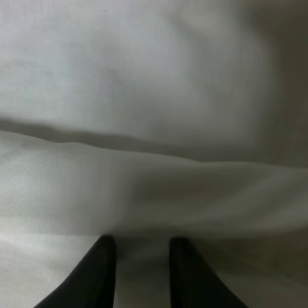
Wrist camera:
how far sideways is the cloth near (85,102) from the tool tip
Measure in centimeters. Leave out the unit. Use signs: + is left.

2.2

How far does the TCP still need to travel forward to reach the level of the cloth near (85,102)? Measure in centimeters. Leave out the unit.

3.1

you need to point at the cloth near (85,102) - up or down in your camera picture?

up

